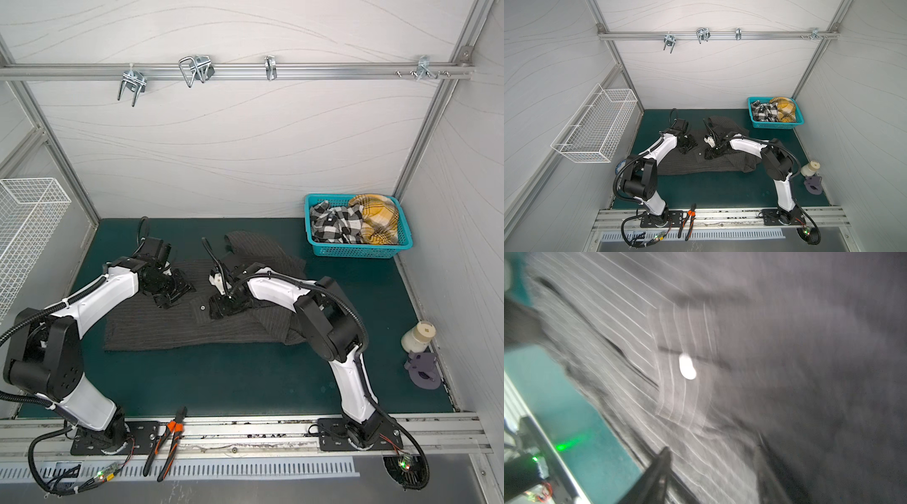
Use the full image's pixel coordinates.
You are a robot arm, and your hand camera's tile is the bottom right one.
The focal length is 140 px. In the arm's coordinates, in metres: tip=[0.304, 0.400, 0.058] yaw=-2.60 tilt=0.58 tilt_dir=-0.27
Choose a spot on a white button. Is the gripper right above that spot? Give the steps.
White button: at (686, 366)
Spot straight below the gripper: (719, 436)
Error right in the picture: about -0.030 m
Error up in the picture: about 0.055 m
Picture right, in the arm's axes = (cos(yaw), sin(yaw)) = (cos(-2.60), sin(-2.60)) = (-0.857, -0.516)
Picture up, in the arm's axes = (-sin(yaw), cos(yaw)) = (0.516, -0.857)
Move = error right * picture right + error up * picture up = -0.030 * (-0.857, -0.516) + 0.055 * (0.516, -0.857) = (0.054, -0.032) m
Target = tip + move = (0.304, 0.400) + (0.054, -0.032) = (0.358, 0.368) m
Distance to move = sqrt(0.054^2 + (-0.032)^2) = 0.063 m
Lined up (within 0.02 m)? 0.063 >= 0.02, so no
